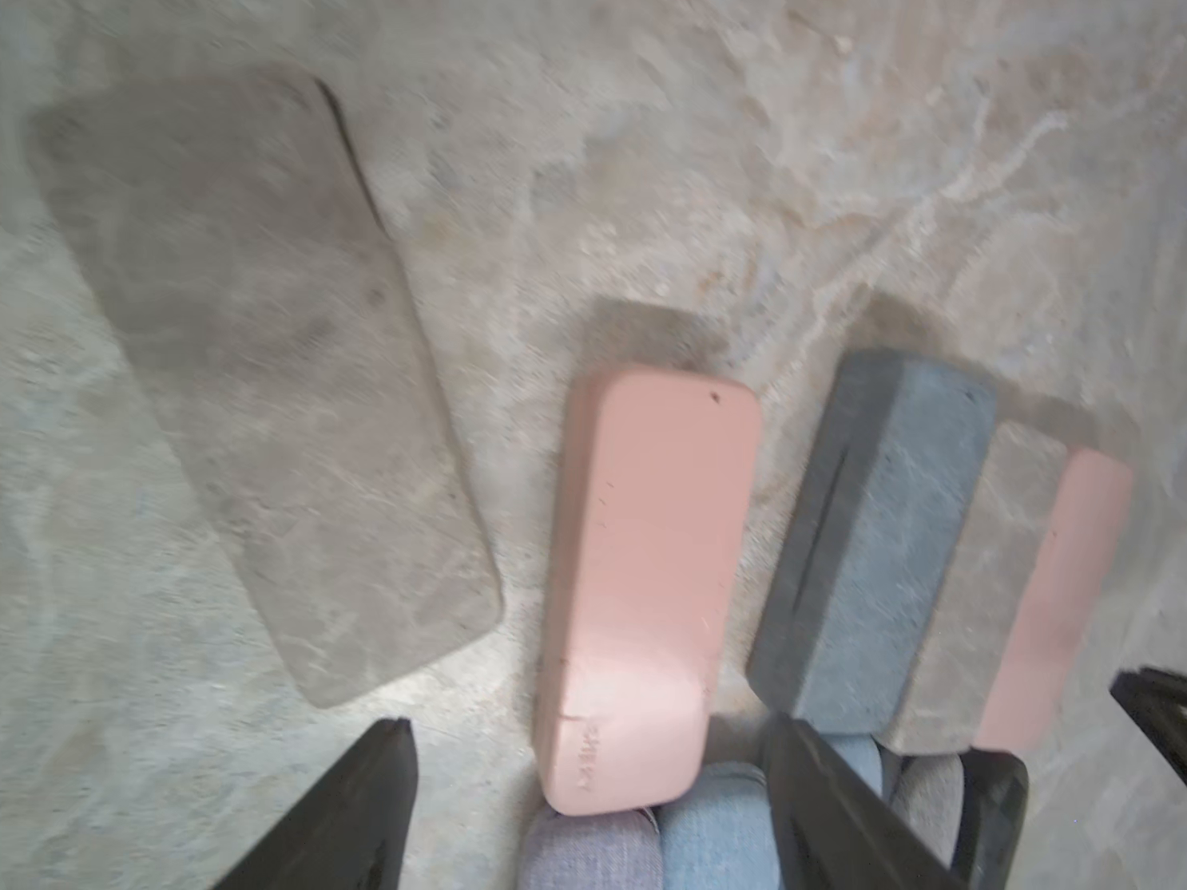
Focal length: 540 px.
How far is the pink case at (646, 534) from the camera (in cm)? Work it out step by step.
True span ≈ 16.3 cm
Edges: (604, 813), (672, 371)
Span in pixels = √((672 − 604)² + (813 − 371)²) = 447 px
Depth = focal length × true span / span in pixels = 540 × 16.3 / 447 = 19.7 cm
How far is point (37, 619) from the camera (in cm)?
15.8
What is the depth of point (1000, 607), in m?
0.275
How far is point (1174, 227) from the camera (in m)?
0.312
